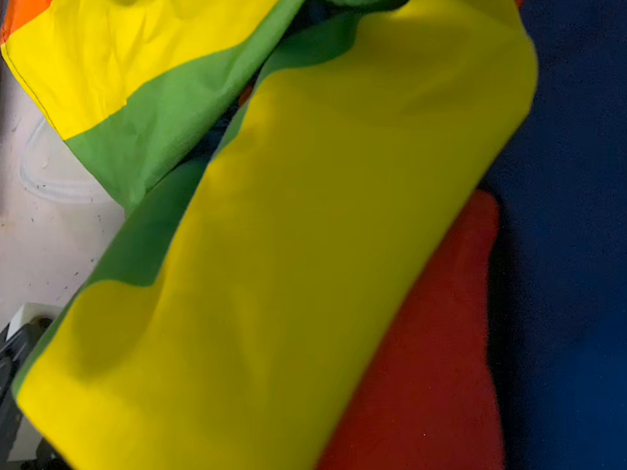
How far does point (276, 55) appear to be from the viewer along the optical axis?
128 millimetres

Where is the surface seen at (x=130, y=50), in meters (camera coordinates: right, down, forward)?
(-0.067, -0.063, 0.147)

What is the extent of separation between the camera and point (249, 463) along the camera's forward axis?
0.276 ft

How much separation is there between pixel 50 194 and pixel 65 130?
0.208 meters

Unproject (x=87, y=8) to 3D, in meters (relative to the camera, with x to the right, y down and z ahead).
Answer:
(-0.088, -0.083, 0.153)

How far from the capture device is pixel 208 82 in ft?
0.450

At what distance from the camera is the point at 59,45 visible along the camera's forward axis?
16.6 cm

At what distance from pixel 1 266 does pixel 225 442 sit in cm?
40.5

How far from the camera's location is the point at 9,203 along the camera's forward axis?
0.376 meters

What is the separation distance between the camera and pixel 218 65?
134mm

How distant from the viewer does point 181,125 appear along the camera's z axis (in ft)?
0.481

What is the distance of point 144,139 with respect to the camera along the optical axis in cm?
15.8

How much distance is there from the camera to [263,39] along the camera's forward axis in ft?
0.416

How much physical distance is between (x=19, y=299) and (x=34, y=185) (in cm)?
10.1

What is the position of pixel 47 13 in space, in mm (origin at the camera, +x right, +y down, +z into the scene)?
(-115, -89, 165)
